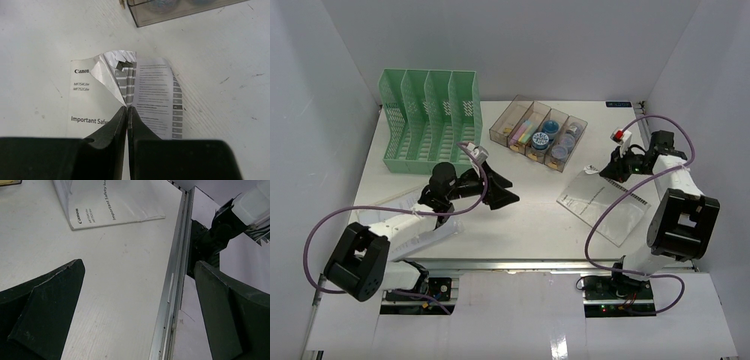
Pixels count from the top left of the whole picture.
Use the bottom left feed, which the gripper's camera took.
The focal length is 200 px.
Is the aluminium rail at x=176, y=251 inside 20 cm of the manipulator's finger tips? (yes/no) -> no
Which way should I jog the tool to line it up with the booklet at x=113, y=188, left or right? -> left
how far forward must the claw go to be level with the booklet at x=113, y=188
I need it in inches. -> 12.0
